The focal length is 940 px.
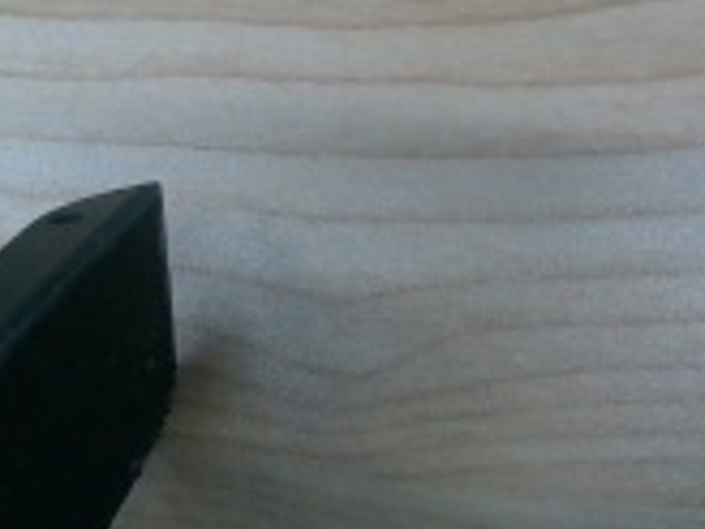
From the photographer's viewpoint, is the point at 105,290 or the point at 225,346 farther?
the point at 225,346

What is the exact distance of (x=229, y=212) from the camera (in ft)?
0.374

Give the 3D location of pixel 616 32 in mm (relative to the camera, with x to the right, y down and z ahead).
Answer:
(35, -31, 119)

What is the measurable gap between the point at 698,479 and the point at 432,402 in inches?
1.15

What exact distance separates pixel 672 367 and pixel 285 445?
0.141ft

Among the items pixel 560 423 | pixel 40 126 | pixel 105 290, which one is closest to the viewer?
pixel 105 290

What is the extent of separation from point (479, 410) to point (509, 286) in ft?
0.049

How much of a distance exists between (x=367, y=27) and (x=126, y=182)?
0.037 metres

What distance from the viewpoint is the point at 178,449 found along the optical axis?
10.3cm

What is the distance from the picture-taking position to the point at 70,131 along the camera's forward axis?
12.1 centimetres

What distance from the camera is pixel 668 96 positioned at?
11.5 centimetres

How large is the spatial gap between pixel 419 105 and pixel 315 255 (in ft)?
0.079

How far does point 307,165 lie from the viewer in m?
0.115

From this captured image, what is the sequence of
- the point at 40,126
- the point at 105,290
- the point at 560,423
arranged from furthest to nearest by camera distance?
the point at 40,126
the point at 560,423
the point at 105,290

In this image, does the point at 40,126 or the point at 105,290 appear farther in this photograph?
the point at 40,126

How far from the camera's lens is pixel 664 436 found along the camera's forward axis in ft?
0.323

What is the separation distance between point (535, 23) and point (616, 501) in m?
0.062

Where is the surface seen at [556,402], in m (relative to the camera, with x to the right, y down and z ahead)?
(0.022, 0.015, 0.101)

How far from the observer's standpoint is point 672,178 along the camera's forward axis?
0.110 m

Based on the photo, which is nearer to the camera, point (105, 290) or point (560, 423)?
point (105, 290)

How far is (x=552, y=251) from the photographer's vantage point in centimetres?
10.8

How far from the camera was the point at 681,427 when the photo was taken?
0.324ft

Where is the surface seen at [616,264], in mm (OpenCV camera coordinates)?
(31, 0, 107)
